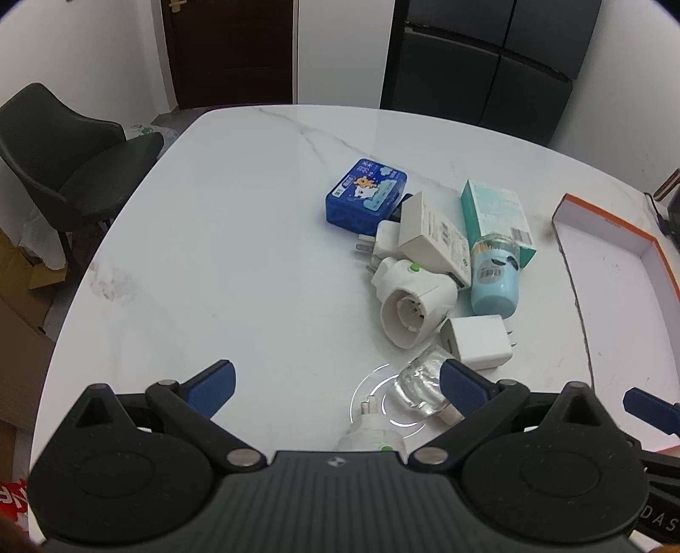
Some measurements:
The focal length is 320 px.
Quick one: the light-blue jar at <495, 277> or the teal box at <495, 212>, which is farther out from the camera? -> the teal box
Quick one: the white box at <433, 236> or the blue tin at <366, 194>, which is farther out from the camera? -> the blue tin
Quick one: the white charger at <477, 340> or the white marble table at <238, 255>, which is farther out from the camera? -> the white marble table
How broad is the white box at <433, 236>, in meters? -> ~0.087 m
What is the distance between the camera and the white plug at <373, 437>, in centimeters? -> ~17.1 cm
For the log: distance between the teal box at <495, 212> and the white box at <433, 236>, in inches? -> ~5.0 in
